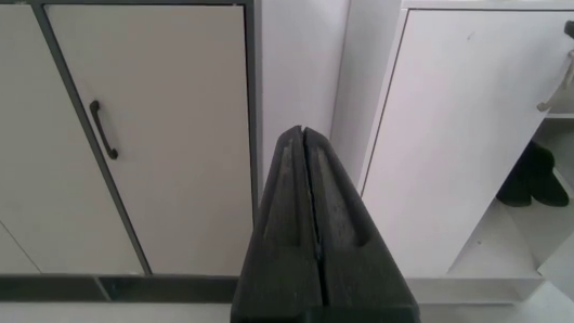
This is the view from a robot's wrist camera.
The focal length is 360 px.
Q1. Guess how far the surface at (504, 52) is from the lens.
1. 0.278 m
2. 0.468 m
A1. 2. 0.468 m

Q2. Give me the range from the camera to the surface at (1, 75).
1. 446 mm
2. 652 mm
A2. 1. 446 mm

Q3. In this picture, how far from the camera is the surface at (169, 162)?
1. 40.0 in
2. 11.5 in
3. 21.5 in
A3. 3. 21.5 in

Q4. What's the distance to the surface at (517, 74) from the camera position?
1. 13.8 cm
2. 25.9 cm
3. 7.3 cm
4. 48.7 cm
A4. 4. 48.7 cm

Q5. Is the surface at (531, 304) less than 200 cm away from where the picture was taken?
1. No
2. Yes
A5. 2. Yes

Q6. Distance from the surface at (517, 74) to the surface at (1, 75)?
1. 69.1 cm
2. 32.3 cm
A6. 1. 69.1 cm

